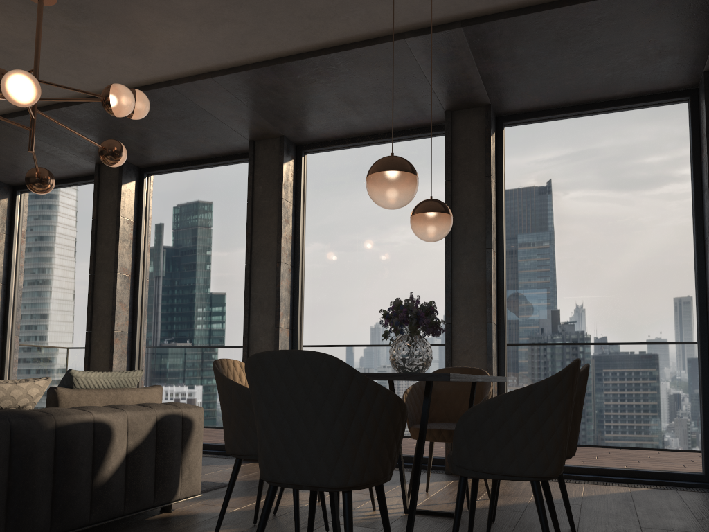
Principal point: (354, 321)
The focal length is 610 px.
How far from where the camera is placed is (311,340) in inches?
226

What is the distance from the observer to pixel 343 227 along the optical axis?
5736 mm

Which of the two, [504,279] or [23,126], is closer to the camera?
[23,126]

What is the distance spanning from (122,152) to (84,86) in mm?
1088

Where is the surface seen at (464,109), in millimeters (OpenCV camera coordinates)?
(925, -1783, 5120)

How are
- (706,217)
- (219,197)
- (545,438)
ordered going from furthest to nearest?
(219,197), (706,217), (545,438)

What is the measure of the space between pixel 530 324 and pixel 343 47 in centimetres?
258

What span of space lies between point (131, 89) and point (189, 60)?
0.77m

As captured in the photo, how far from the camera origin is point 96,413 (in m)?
2.80

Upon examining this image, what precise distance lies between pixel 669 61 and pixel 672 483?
119 inches

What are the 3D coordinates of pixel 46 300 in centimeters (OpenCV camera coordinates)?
(-355, -24, 705)

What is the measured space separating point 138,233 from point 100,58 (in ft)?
7.77

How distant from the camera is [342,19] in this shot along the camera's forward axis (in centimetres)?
395

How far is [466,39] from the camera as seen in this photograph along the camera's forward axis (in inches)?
160

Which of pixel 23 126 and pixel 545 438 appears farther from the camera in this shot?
pixel 23 126

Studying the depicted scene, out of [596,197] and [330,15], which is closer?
[330,15]

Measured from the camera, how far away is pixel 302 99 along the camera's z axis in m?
4.98

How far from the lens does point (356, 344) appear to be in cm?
558

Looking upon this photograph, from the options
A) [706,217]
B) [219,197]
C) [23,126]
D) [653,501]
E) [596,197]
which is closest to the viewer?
[23,126]

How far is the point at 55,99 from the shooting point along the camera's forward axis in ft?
11.9

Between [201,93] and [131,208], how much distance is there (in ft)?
6.87

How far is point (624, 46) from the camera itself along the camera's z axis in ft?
13.6

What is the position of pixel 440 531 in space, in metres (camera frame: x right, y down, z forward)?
(0.42, 1.03, 3.02)
